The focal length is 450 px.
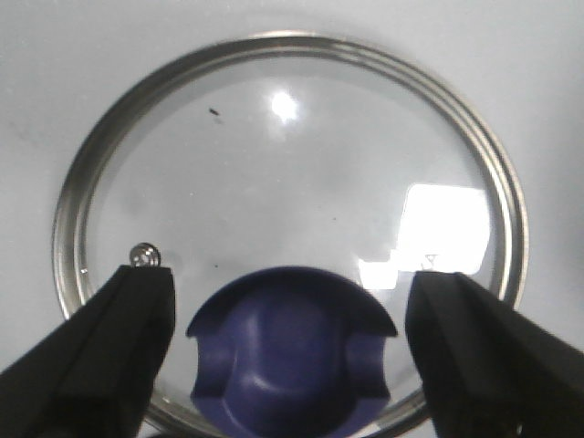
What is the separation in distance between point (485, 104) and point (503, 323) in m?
0.099

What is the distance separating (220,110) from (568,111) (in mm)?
124

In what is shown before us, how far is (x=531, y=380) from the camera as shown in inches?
2.85

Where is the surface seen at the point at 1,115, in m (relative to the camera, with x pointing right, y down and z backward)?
(-0.102, -0.029, -0.158)

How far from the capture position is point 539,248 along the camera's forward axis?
0.583 ft

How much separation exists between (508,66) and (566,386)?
12.0cm

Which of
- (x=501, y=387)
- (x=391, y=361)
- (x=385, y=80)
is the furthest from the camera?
(x=391, y=361)

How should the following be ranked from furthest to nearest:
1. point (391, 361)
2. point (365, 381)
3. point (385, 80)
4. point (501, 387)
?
point (391, 361), point (385, 80), point (365, 381), point (501, 387)

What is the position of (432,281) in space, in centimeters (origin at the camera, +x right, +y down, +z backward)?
(3.2, 1.9, -10.4)

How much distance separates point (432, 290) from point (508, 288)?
9.7 centimetres

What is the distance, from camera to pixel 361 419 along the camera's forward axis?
0.130 meters

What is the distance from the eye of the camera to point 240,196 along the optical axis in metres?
0.169

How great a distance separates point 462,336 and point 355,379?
53 mm

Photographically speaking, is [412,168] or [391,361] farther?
[391,361]

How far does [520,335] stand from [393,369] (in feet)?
0.411

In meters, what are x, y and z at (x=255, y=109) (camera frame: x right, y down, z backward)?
(-0.013, -0.031, -0.159)

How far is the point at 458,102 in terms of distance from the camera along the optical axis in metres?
0.158

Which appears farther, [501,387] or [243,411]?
[243,411]

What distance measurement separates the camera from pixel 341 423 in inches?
5.16

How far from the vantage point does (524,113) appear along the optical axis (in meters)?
0.161

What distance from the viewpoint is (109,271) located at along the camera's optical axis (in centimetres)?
17.7

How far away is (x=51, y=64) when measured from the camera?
0.152 meters
